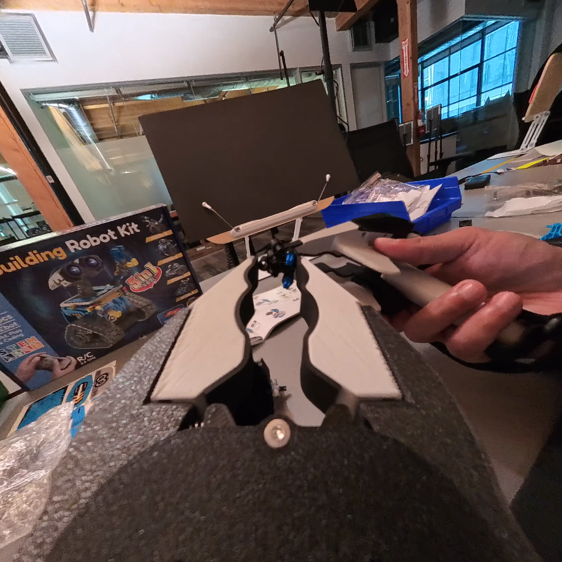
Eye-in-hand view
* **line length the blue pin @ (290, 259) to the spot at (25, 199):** 518 centimetres
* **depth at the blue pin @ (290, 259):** 14 centimetres
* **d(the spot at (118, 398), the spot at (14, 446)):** 31 centimetres
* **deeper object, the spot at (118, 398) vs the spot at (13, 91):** the spot at (13, 91)
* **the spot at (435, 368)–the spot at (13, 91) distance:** 434 centimetres
